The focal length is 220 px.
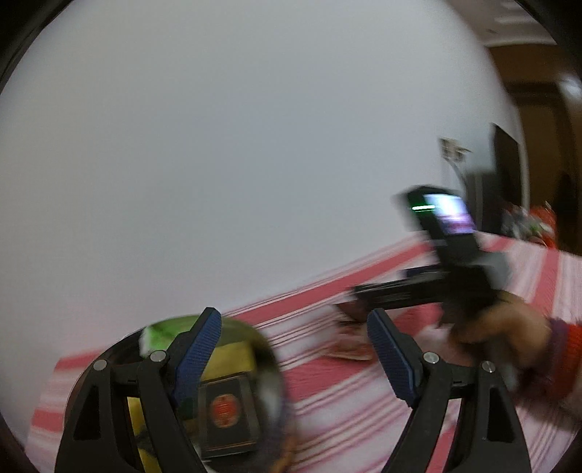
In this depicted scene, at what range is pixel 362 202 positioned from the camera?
1.712 feet

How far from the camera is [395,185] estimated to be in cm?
55.6

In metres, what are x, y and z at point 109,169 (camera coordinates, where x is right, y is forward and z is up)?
(-0.314, 0.273, 0.135)

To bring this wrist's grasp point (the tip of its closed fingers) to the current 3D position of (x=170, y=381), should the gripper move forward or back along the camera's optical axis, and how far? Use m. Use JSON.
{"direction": "back", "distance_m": 0.071}

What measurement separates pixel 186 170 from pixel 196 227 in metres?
0.104

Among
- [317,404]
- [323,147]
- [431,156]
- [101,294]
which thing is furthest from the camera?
[431,156]

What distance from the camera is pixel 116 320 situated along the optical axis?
338mm

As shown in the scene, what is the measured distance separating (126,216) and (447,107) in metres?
1.039

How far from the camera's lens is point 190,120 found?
31.5 cm

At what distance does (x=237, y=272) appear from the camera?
44.1cm

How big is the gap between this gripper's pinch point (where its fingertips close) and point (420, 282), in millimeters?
139

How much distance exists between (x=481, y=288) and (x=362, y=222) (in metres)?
0.414

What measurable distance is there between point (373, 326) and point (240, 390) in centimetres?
14.3

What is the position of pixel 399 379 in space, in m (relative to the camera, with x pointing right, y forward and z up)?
(0.041, 0.067, -0.050)

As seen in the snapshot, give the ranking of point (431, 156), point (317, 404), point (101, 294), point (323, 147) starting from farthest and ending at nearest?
point (431, 156) → point (323, 147) → point (101, 294) → point (317, 404)

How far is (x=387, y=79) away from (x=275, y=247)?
546 mm

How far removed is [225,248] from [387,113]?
526mm

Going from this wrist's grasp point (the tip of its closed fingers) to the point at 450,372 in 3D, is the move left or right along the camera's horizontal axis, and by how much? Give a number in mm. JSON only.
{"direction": "right", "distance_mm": 57}

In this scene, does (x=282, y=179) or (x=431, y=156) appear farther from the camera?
(x=431, y=156)

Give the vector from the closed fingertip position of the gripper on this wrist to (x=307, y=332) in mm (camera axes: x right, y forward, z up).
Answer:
(22, 176, -87)

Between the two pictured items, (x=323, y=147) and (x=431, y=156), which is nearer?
(x=323, y=147)

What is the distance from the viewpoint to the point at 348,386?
0.197 metres

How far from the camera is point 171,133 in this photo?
1.009 ft

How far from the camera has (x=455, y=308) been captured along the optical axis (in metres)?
0.155

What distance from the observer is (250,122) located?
0.365 meters

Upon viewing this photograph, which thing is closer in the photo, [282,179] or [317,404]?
[317,404]

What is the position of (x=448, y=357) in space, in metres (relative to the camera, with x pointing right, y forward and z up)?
(0.178, 0.186, -0.125)
